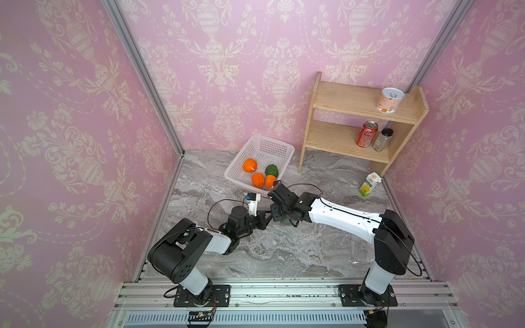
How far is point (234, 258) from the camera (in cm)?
84.6
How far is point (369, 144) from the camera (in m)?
0.93
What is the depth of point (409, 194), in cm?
97.9
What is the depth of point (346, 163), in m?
1.17
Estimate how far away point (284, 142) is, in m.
1.13
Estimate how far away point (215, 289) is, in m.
0.77
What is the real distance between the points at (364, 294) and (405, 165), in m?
0.67
